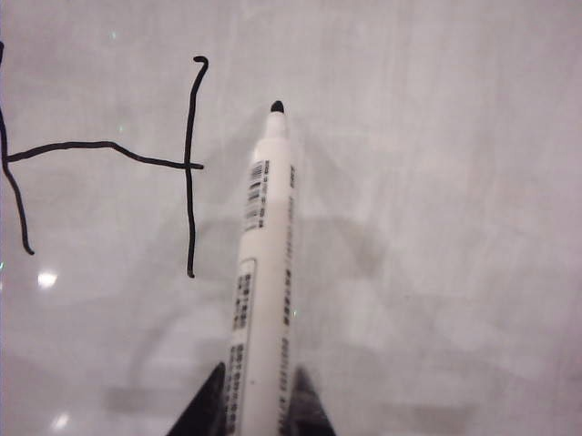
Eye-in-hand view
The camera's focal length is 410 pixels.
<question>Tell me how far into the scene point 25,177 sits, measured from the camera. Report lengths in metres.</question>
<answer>0.172 m</answer>
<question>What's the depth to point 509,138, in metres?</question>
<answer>0.152 m</answer>
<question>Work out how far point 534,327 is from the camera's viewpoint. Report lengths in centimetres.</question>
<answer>18.0 cm</answer>
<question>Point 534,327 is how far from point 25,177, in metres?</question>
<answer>0.224 m</answer>
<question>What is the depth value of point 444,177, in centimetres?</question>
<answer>15.9 cm</answer>
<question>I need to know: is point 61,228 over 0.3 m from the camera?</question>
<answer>no</answer>
